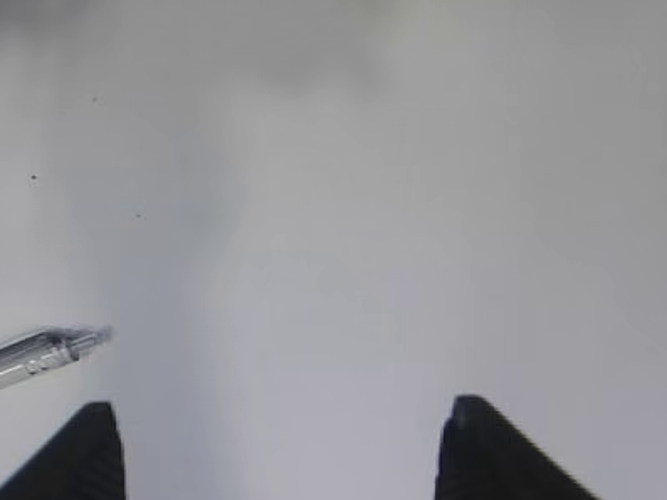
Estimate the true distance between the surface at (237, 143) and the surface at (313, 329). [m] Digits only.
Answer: 0.084
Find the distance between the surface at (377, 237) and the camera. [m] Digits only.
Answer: 0.347
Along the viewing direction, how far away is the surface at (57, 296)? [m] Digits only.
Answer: 0.338
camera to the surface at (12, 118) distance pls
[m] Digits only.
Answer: 0.334
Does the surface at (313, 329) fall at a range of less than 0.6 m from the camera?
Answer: Yes
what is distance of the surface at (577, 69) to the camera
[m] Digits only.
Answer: 0.351
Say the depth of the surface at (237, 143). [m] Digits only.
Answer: 0.341
